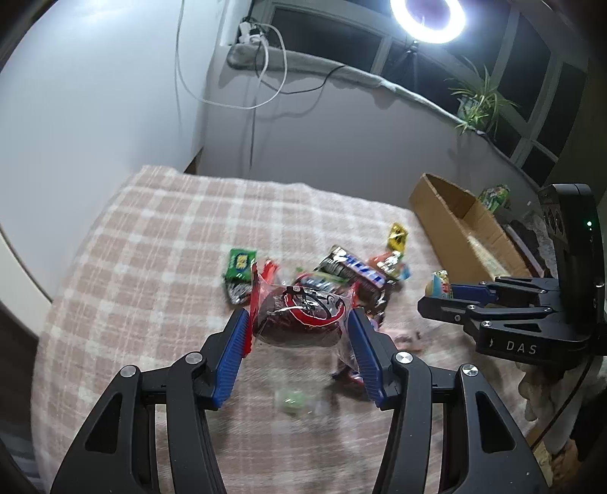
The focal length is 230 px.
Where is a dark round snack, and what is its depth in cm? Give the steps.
Position in the image: (294, 316)
Edges: (257, 314), (345, 320)
Span in pixels = sqrt((345 - 257)^2 + (320 - 314)^2) = 88 px
True span ≈ 4.2 cm
Depth = focal length * true span / span in pixels = 230 * 4.2 / 88 = 11.0 cm
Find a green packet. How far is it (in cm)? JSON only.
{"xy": [241, 259], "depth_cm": 19.7}
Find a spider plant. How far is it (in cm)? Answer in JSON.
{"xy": [473, 108], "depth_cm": 46.8}
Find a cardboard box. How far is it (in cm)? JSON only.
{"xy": [458, 225], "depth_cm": 24.1}
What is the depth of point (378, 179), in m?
0.731
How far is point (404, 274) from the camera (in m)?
0.224
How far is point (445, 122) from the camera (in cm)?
56.6
